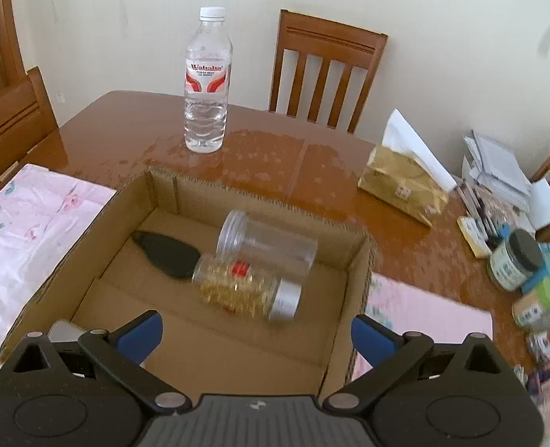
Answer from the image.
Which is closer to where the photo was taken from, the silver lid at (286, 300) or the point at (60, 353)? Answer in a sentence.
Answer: The point at (60, 353) is in front.
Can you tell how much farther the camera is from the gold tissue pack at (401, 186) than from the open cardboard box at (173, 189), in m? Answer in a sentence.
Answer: It's 0.09 m farther away.
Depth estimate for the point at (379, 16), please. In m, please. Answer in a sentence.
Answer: The camera is 0.80 m from the point at (379, 16).
